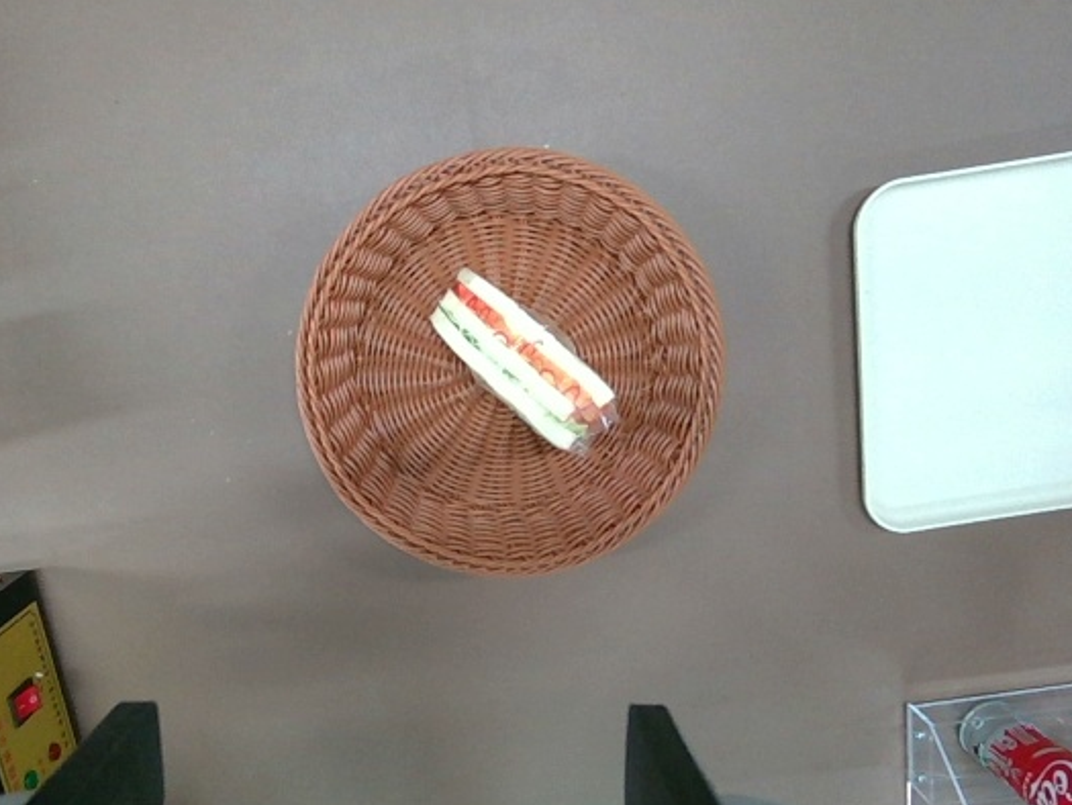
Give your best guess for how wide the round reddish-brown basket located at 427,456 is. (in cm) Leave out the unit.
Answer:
28.8
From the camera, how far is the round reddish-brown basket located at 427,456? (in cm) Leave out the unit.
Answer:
60.0
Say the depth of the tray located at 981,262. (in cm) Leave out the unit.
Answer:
57.5
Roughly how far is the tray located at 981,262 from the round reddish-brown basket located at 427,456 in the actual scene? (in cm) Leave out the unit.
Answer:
43.0
